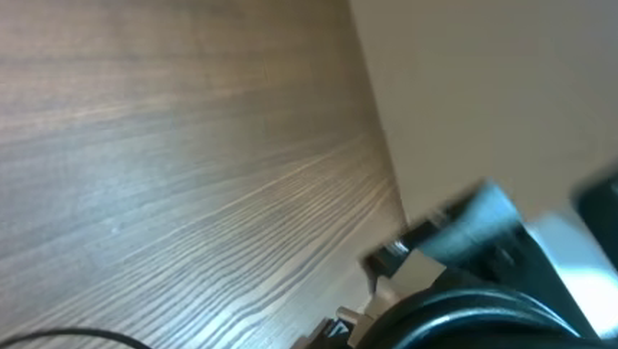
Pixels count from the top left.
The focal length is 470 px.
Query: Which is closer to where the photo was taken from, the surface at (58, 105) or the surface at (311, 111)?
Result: The nearer one is the surface at (58, 105).
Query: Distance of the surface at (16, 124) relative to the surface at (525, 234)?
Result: About 36.4 cm apart.
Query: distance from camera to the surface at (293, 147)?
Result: The surface at (293, 147) sits about 67.4 cm away.
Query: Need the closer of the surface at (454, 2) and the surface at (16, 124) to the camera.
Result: Pretty sure it's the surface at (16, 124).
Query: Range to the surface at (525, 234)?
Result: The surface at (525, 234) sits about 17.3 cm away.
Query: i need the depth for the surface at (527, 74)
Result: I'd say 81.4 cm.
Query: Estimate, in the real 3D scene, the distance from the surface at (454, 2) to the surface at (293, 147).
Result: Around 43.1 cm.
